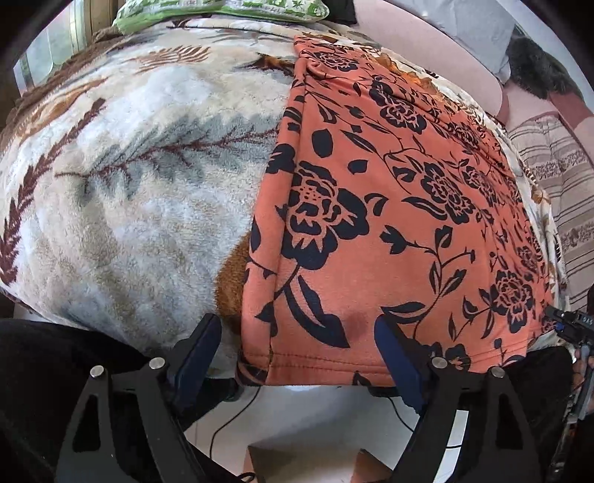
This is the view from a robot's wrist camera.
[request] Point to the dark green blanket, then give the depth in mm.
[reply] No dark green blanket in view.
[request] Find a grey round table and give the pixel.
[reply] No grey round table in view.
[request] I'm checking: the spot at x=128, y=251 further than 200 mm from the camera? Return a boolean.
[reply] False
